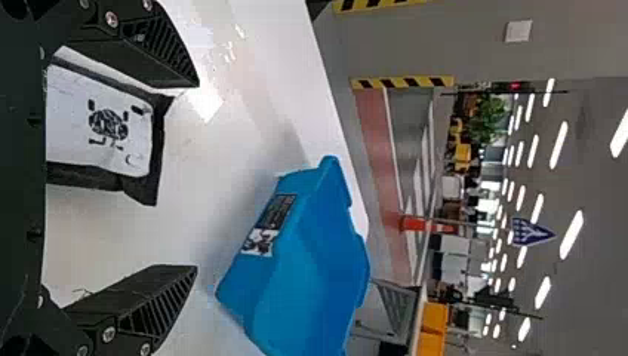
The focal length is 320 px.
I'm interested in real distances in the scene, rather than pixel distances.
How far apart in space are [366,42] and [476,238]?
5.600 m

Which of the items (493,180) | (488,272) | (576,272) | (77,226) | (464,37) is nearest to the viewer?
(77,226)

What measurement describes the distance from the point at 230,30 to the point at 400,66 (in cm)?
227.4

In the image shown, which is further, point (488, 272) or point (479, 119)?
point (479, 119)

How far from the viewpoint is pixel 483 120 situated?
28.013 feet

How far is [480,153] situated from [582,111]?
3.118 metres

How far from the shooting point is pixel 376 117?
340.4 cm

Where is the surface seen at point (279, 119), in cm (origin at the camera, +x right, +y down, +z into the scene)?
(-4.8, -7.8, 43.6)

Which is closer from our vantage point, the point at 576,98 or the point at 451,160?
the point at 576,98

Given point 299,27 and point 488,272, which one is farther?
point 488,272

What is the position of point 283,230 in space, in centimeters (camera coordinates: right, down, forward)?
(-3.3, 5.7, 34.3)

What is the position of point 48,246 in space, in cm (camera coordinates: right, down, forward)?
(-17.4, 4.6, 20.7)

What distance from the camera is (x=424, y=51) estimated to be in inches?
88.44

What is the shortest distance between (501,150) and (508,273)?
3.300 m

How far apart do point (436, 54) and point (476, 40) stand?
258 millimetres

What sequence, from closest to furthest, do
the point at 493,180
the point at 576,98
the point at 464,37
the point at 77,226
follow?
the point at 77,226
the point at 464,37
the point at 576,98
the point at 493,180

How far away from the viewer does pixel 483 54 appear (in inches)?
83.48

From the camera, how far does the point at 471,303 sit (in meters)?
6.347

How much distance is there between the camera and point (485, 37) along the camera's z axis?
204.2 cm

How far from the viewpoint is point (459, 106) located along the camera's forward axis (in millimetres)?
8746

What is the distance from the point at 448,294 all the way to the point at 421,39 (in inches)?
240.04

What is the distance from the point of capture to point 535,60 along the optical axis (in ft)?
6.692

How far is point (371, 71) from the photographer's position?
2.506 m
